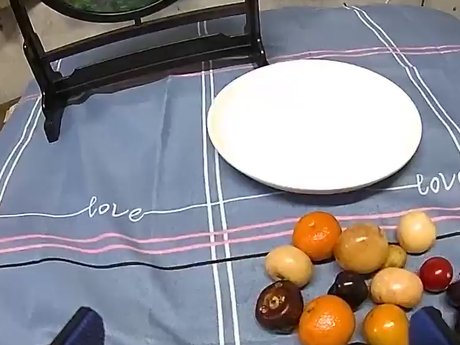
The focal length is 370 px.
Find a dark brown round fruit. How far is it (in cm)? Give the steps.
Position in the image: (280, 300)
Endpoints: (270, 330), (288, 281)
Size in the image = √((288 - 270)² + (330 - 281)²) = 52 px
Actual size ≈ 4.3 cm
Distance from the camera = focal length × actual size / size in the image = 370 × 4.3 / 52 = 30.6 cm
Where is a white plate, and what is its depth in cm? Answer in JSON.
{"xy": [321, 127], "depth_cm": 45.6}
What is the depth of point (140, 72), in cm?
54.9
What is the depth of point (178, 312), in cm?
31.8
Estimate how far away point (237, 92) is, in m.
0.487
